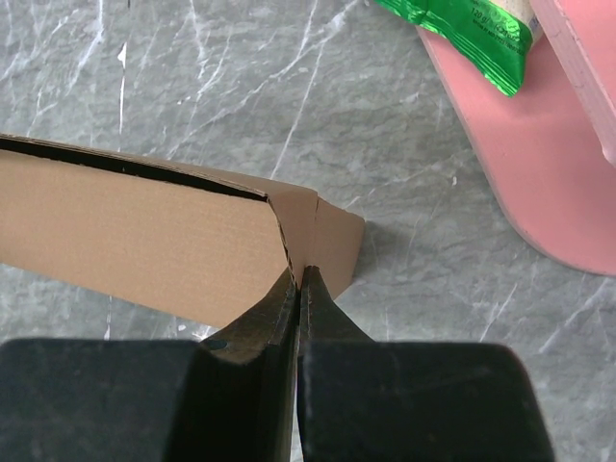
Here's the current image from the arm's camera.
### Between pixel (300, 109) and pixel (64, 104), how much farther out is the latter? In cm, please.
5.8 cm

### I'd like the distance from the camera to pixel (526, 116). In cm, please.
29.1 cm

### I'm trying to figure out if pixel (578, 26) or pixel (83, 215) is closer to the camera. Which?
Pixel (578, 26)

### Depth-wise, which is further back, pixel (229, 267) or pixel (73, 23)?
Pixel (73, 23)

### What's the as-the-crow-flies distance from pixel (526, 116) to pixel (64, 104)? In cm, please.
46.4 cm

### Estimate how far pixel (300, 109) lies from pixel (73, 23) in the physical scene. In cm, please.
28.9 cm

